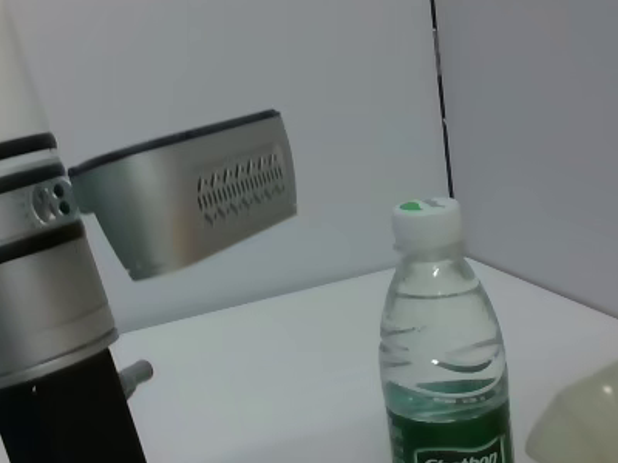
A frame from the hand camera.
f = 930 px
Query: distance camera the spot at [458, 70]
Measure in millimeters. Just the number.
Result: 899
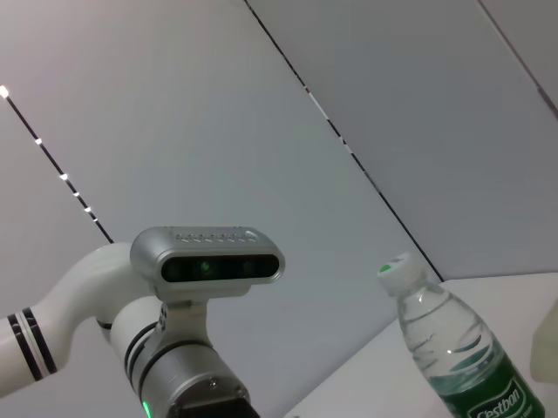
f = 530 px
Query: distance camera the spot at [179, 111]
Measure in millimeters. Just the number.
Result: 837
